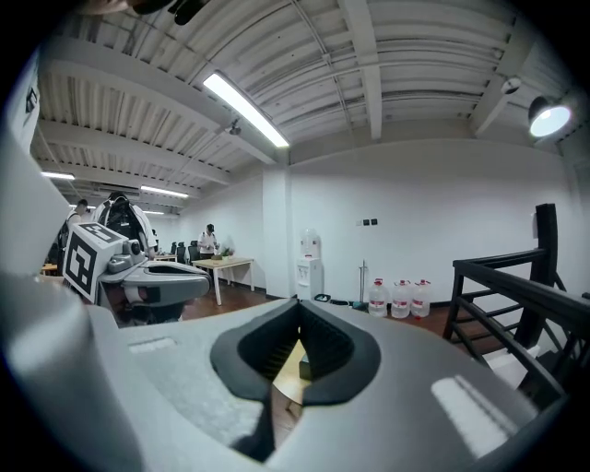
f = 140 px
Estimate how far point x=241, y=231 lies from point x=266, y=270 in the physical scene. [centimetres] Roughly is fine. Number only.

113

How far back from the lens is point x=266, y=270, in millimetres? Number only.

2318

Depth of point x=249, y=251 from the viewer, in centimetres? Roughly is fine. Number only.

276

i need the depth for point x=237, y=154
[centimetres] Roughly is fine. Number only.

229

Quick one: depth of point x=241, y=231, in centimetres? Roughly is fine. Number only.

286

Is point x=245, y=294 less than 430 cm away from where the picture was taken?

yes

